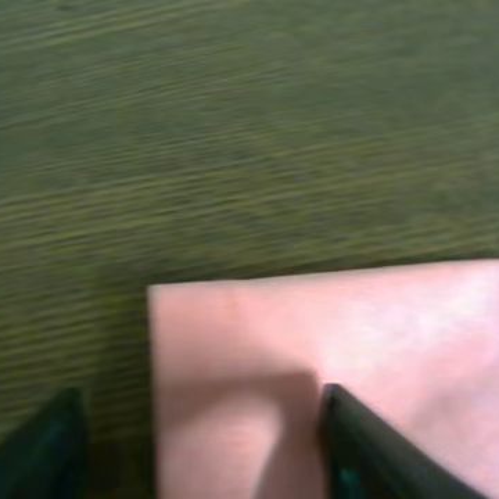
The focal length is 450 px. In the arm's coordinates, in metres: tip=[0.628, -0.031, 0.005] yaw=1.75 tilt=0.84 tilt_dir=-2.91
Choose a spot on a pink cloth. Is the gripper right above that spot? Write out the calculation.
Pink cloth: pixel (489, 351)
Going straight down, the gripper lands at: (204, 410)
Error right in the image: about 0.066 m
Error up in the image: about 0.013 m
Image right, in the arm's axes = (cos(yaw), sin(yaw)) = (cos(1.75), sin(1.75)) = (-0.178, 0.984)
Image up, in the arm's axes = (-sin(yaw), cos(yaw)) = (-0.984, -0.178)
Move = error right * image right + error up * image up = 0.066 * (-0.178, 0.984) + 0.013 * (-0.984, -0.178) = (-0.025, 0.063) m
Target = tip + move = (0.628, -0.031) + (-0.025, 0.063) = (0.603, 0.032) m
Length of the move = sqrt((-0.025)^2 + 0.063^2) = 0.068 m
Lined up (within 0.02 m)? 0.068 >= 0.02, so no
